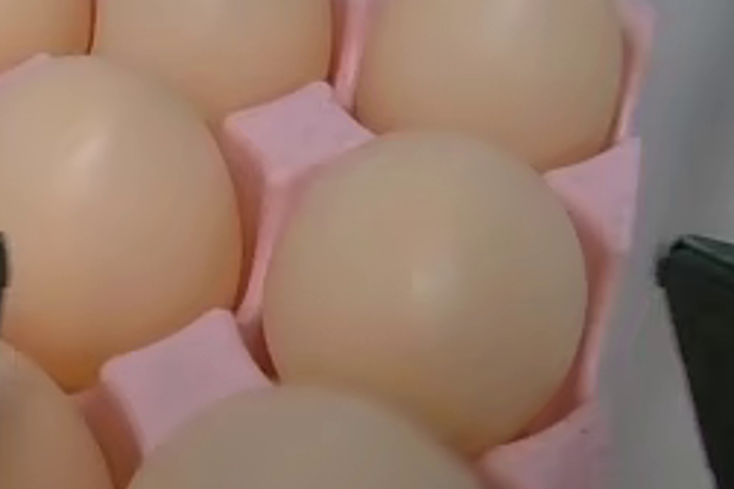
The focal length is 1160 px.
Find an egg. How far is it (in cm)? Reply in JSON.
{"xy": [495, 42], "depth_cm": 16.0}
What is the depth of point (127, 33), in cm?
17.4
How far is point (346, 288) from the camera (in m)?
0.12
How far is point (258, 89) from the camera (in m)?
0.17
